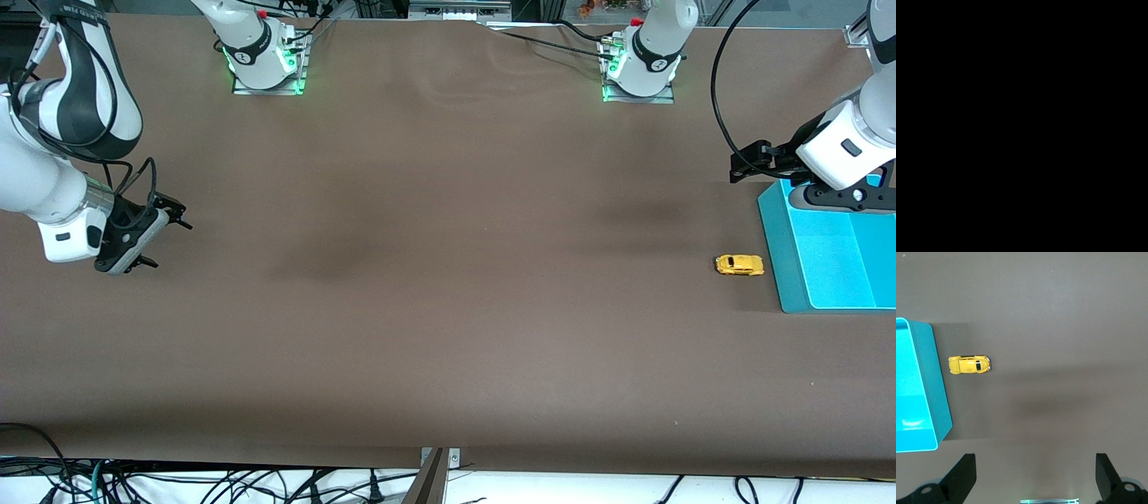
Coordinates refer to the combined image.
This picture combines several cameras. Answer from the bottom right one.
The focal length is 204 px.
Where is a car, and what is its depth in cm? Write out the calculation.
Pixel: (969, 364)
Endpoints: (948, 365), (990, 364)
Size in the image = √((990 - 948)² + (365 - 364)²) = 42 px
True size ≈ 11.1 cm
Distance from the camera = focal length · true size / size in the image = 204 · 11.1 / 42 = 53.9 cm
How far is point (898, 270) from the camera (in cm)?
49.4
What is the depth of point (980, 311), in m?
0.517
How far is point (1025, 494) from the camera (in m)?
0.665
